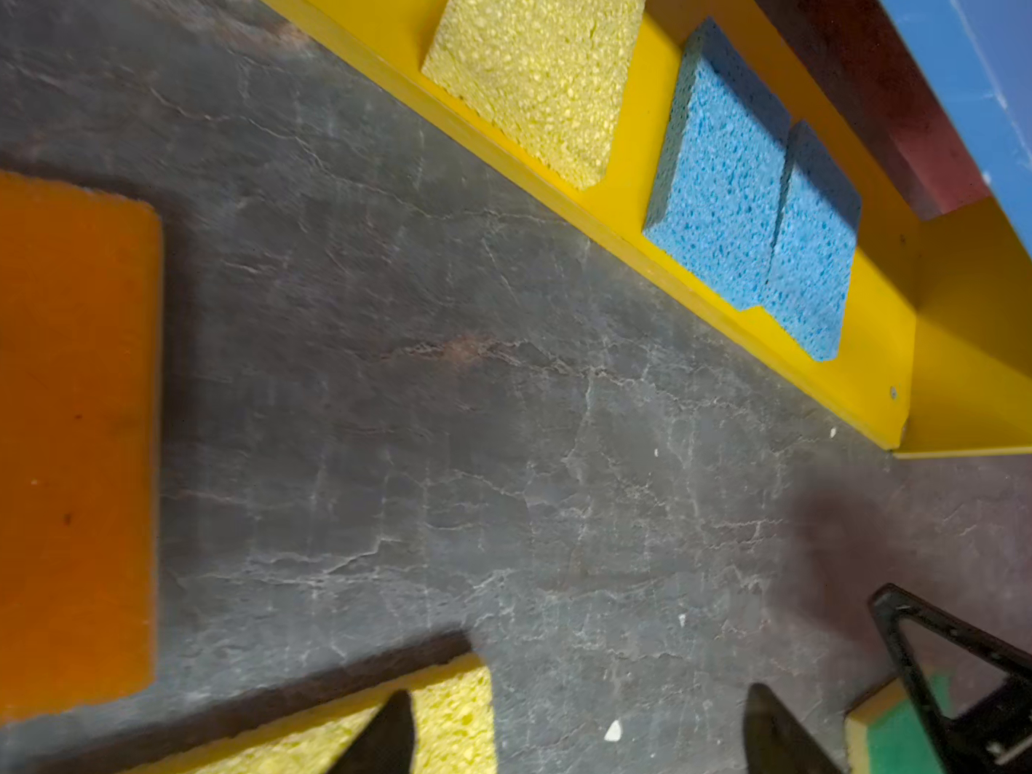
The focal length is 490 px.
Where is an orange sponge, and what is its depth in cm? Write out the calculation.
Location: (24, 265)
Endpoints: (24, 178), (24, 717)
Span in the image = 717 - 178 = 539 px
Real span ≈ 11.5 cm
Distance from the camera = focal length · real span / span in the image = 490 · 11.5 / 539 = 10.5 cm
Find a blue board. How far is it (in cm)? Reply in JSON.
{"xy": [1023, 65], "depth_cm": 15.2}
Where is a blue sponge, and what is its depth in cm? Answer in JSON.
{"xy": [712, 207], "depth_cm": 24.6}
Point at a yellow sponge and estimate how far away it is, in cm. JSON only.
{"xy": [533, 59], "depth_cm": 19.0}
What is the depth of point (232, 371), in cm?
15.1
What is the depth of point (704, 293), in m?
0.262
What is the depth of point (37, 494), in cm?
11.1
